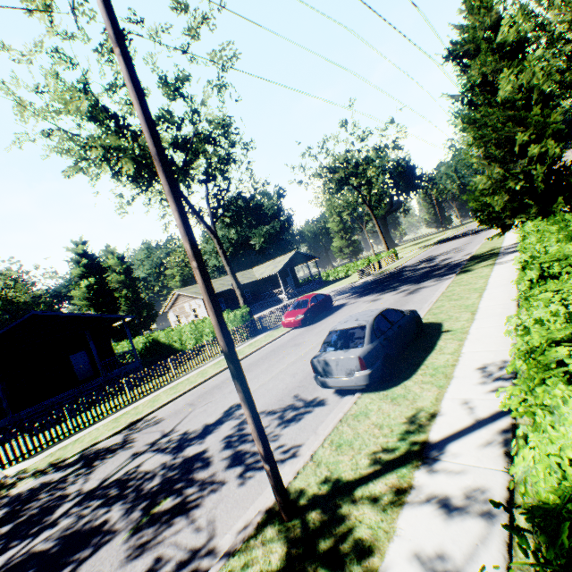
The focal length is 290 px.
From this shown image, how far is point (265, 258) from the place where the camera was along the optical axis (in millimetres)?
61781

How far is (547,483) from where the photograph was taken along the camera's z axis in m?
1.63

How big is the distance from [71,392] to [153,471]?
1581 cm

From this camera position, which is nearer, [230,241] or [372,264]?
[372,264]

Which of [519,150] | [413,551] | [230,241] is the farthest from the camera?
[230,241]

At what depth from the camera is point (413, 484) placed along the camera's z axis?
4102mm

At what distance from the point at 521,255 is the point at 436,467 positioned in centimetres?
646

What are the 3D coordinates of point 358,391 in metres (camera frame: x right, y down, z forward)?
(1.87, 2.72, 7.34)

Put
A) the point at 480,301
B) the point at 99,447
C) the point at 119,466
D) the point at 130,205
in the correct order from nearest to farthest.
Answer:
the point at 119,466 < the point at 99,447 < the point at 480,301 < the point at 130,205

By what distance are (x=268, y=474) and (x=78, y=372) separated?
25.9m

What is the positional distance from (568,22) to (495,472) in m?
51.2

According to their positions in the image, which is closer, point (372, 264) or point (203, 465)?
point (203, 465)

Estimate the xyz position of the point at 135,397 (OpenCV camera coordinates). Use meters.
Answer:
(-7.73, 5.71, 14.68)

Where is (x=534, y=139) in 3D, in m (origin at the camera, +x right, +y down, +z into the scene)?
(14.96, -8.78, 17.19)

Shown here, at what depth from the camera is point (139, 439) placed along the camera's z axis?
31.2 feet

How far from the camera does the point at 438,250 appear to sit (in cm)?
3806

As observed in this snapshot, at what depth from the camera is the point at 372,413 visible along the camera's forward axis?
619 centimetres

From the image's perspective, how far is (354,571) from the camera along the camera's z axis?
3246 millimetres

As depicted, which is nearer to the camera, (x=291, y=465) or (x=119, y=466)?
(x=291, y=465)

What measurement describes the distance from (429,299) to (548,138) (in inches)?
493

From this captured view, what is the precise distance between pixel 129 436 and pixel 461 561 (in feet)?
34.6

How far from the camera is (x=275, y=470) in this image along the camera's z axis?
165 inches

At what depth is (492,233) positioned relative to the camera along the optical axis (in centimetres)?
3550
